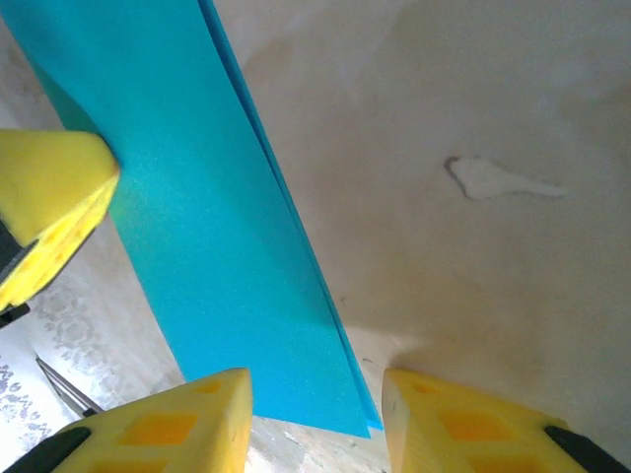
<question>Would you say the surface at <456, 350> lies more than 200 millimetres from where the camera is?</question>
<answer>No</answer>
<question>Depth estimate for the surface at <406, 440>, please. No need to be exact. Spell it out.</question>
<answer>Seventy-two millimetres</answer>
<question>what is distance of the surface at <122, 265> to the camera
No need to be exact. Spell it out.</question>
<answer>One hundred seventy-five millimetres</answer>
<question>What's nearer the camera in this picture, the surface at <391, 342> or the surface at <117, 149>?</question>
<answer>The surface at <391, 342></answer>
